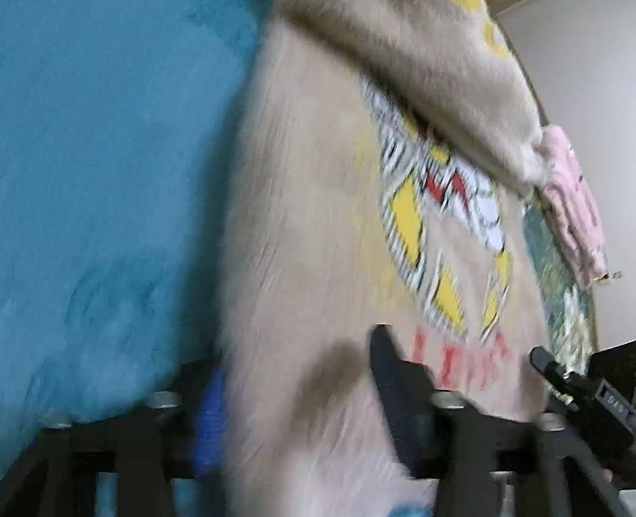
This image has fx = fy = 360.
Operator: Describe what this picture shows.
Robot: A robot's black grippers are over a fuzzy beige cloth with a printed cartoon design, with blue fabric on the left and a pink cloth by a pale wall on the right.
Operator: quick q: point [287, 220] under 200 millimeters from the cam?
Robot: Yes
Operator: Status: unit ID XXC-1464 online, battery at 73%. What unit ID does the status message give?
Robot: XXC-1464
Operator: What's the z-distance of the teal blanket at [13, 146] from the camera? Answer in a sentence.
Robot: The estimated depth of the teal blanket at [13, 146] from the camera is 83 millimeters.
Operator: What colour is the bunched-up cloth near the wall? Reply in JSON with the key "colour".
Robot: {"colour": "pink"}
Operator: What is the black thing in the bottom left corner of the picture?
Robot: Part of a robot gripper
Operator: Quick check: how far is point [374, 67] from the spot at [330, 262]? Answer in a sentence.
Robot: Point [374, 67] and the spot at [330, 262] are 141 millimeters apart.
